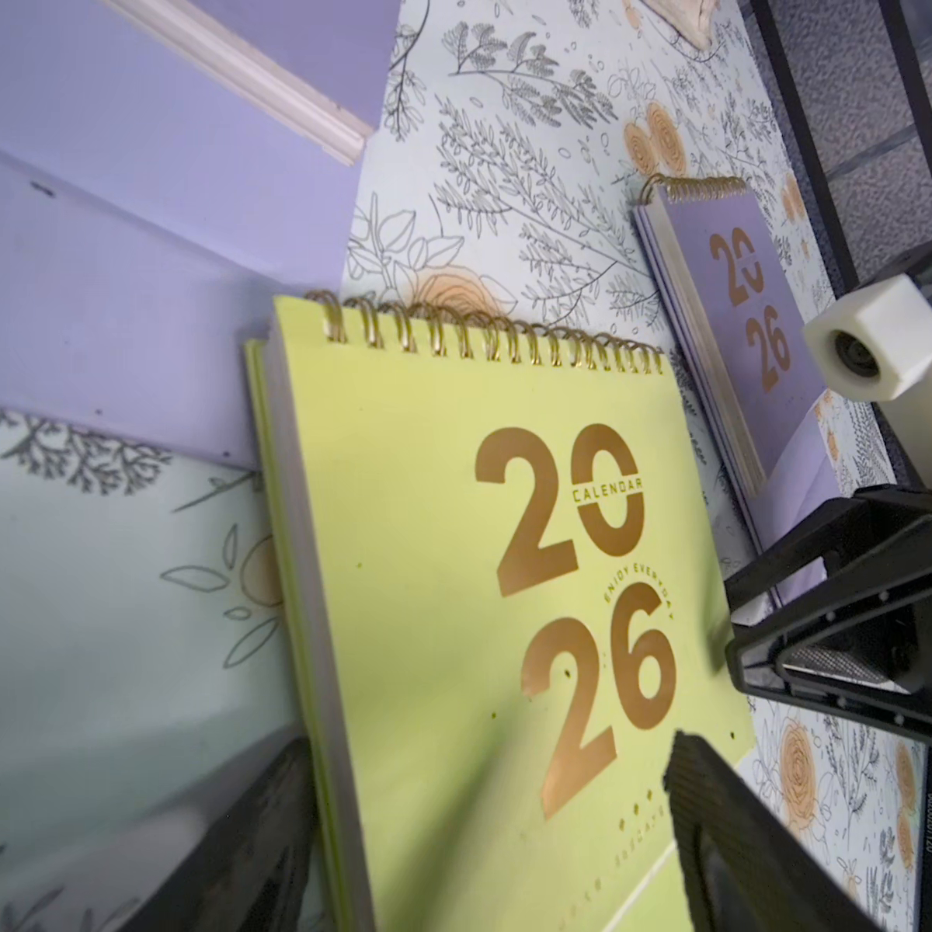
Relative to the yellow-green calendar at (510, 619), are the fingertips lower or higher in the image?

lower

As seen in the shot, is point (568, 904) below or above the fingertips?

below

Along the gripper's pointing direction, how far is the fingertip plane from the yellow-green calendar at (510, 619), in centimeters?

2.9

